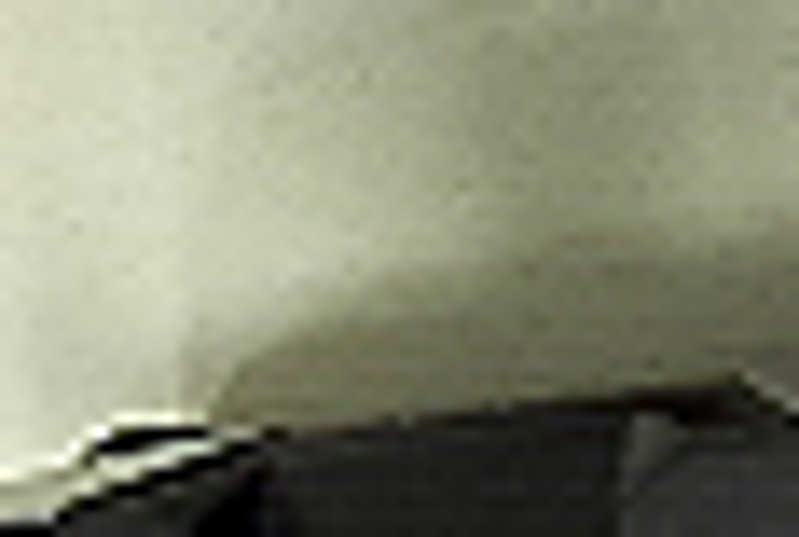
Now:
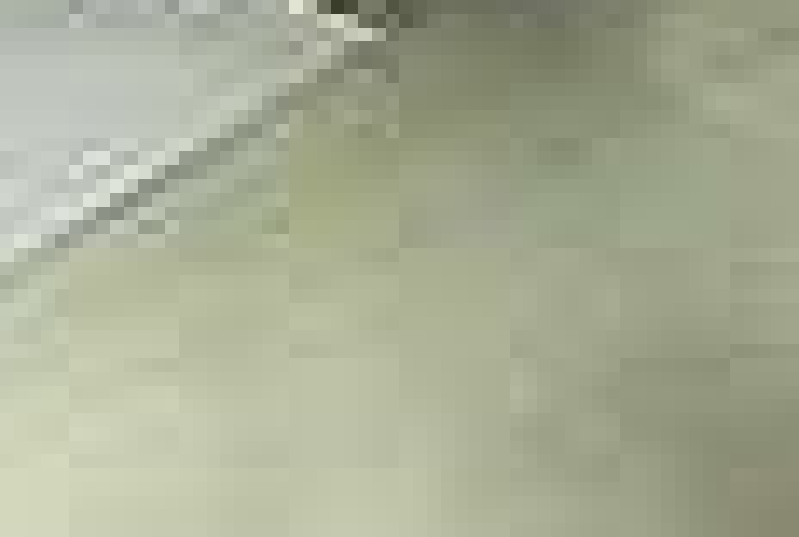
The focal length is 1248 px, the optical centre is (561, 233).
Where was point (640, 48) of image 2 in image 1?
out of view
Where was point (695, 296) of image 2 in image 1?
out of view
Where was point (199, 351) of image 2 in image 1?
out of view
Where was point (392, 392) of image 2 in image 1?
out of view
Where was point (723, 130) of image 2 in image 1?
out of view
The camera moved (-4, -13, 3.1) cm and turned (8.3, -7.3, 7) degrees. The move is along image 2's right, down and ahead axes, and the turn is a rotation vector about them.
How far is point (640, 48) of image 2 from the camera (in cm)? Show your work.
Match in image 1: out of view, so can't triangulate
Depth by eye ~ 80.5 cm
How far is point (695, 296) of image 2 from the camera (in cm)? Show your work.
Match in image 1: out of view, so can't triangulate
Depth by eye ~ 77.6 cm
